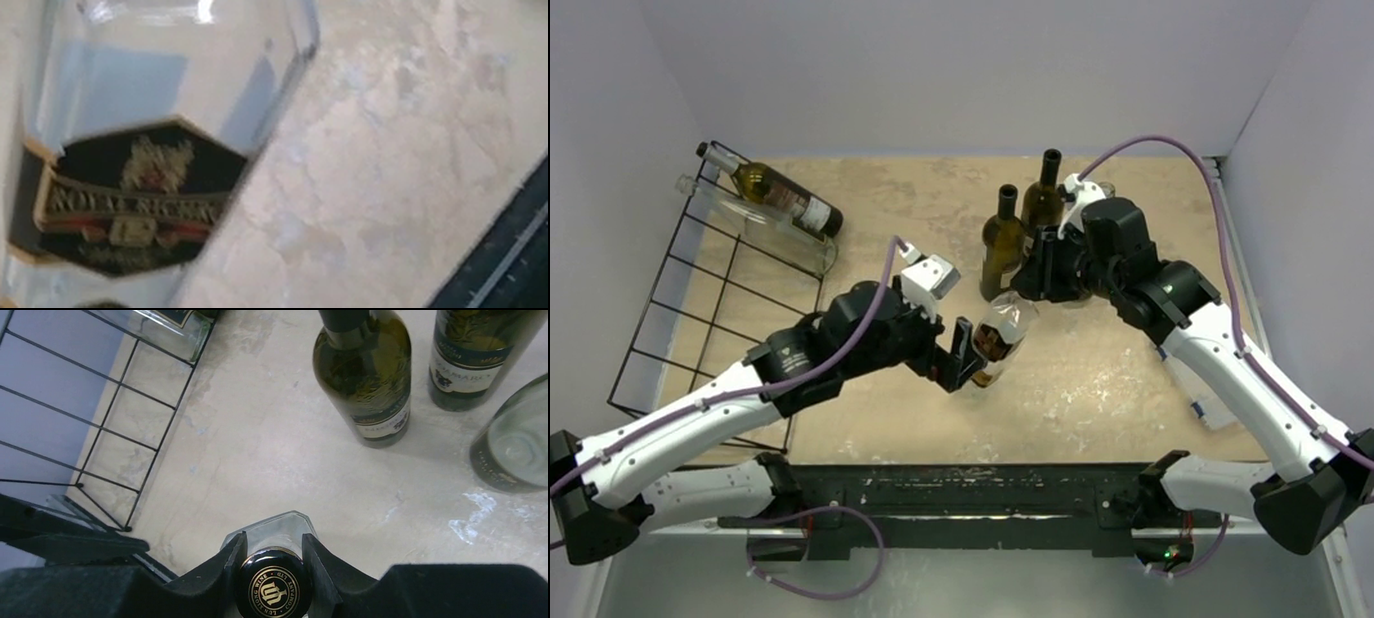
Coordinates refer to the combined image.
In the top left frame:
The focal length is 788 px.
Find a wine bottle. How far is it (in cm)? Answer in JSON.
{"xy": [166, 8], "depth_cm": 17.2}
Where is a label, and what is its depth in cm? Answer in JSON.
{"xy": [128, 197], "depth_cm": 21.3}
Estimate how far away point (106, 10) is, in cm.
17.0
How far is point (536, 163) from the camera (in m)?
0.49
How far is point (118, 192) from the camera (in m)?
0.21
